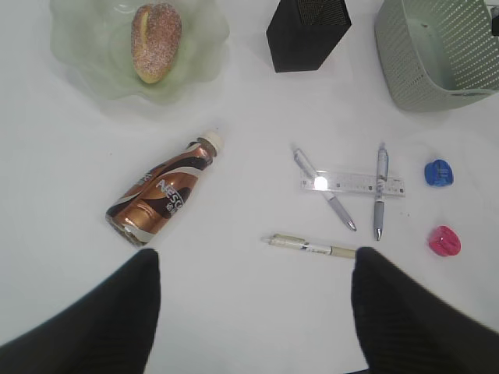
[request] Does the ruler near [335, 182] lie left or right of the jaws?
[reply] The ruler near [335, 182] lies to the gripper's right.
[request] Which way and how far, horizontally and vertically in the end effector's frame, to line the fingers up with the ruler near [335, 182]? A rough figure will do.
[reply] To center the ruler near [335, 182] on the tool axis, the gripper moves 5 inches right and 5 inches down.
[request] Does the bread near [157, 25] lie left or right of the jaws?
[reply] The bread near [157, 25] lies to the gripper's left.
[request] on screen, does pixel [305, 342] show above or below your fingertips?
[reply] In the photo, pixel [305, 342] is below the fingertips.
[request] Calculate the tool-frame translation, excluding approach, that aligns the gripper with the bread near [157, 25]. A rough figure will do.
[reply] Aligning the claw with the bread near [157, 25] in the tool frame takes 5 inches left and 3 inches up.
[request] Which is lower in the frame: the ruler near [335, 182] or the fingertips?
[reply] The fingertips are lower in the frame.
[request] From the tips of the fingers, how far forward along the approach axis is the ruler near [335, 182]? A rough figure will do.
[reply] In the gripper's forward direction, the gap from the tips to the ruler near [335, 182] measures 16 inches.
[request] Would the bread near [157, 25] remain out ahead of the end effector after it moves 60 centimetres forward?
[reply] no
